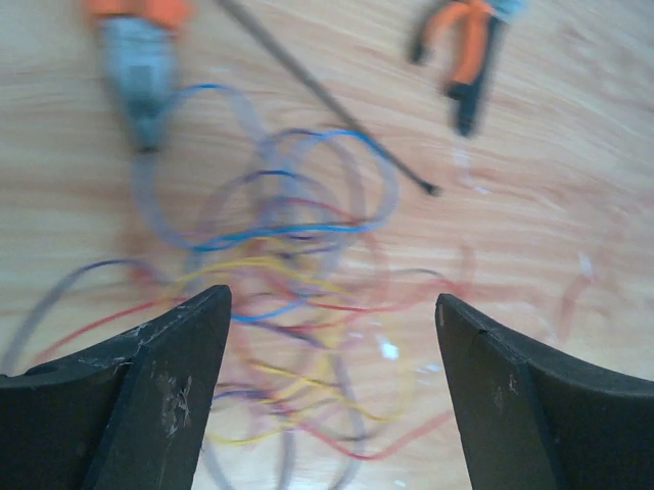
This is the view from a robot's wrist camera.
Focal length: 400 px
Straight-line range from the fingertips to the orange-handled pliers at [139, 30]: one hundred seventy-three millimetres.
